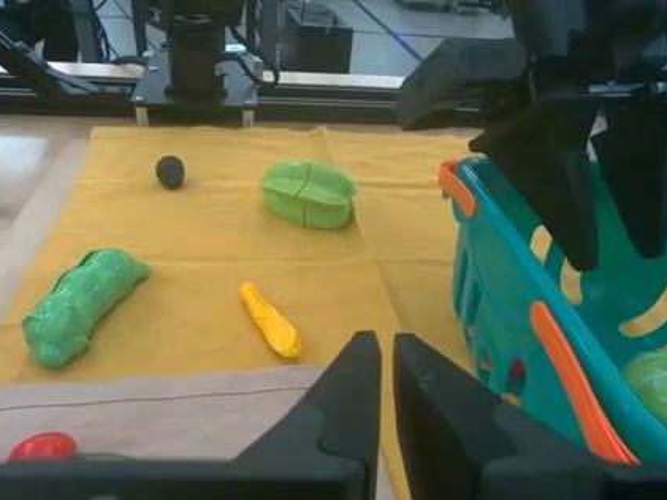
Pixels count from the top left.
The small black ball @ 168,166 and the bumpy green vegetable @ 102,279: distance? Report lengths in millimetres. Close to 153mm.
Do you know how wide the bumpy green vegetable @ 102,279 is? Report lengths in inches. Best guess: 1.1in.
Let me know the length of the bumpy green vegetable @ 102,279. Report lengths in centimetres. I'd put the bumpy green vegetable @ 102,279 at 7.8cm.
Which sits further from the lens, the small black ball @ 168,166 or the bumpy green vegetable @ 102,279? The small black ball is further away.
